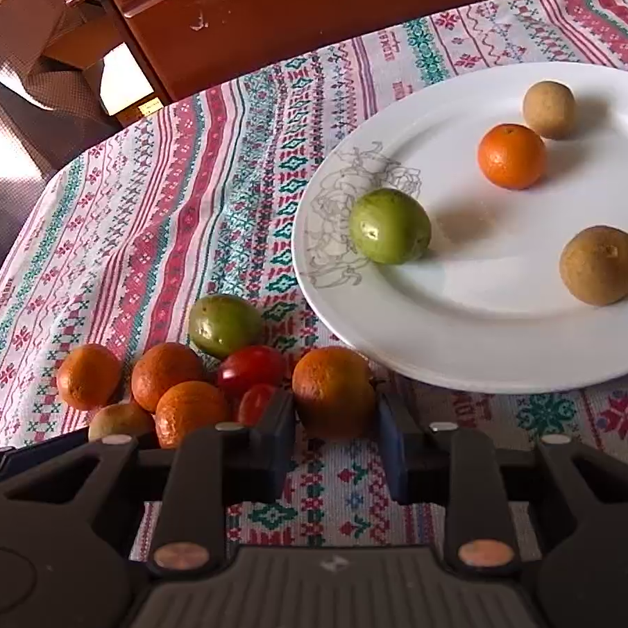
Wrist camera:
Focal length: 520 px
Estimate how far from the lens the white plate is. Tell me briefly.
I'd estimate 7.0 inches.
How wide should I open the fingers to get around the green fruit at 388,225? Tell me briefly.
I'd say 1.3 inches.
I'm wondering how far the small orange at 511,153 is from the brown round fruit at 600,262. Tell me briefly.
About 2.9 inches.
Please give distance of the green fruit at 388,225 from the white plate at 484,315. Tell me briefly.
Close to 1.9 inches.
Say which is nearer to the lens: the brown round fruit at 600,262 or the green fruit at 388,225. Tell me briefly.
Looks like the brown round fruit.
